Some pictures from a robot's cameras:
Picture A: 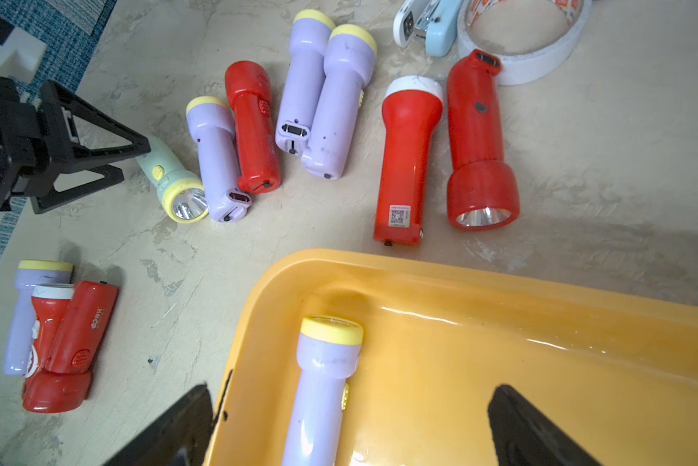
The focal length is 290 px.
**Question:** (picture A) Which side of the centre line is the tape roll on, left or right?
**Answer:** Right.

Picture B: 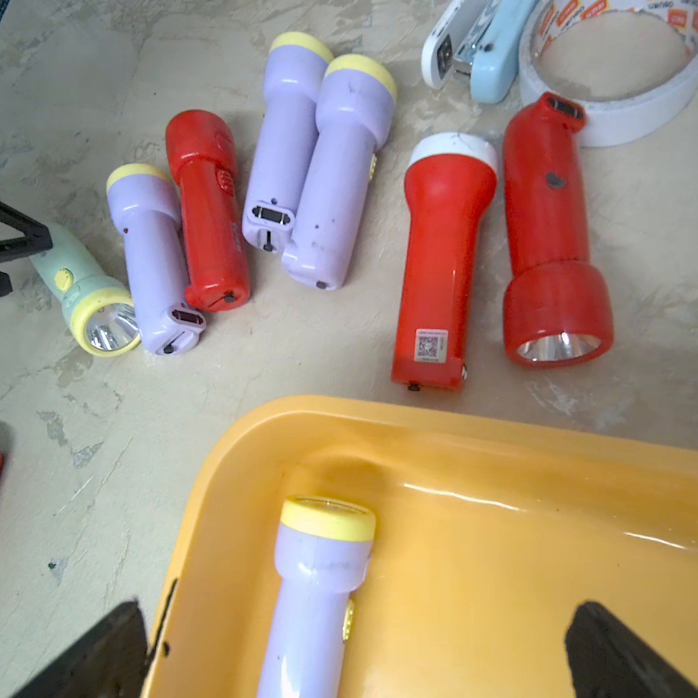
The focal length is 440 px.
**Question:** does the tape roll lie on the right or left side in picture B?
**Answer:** Right.

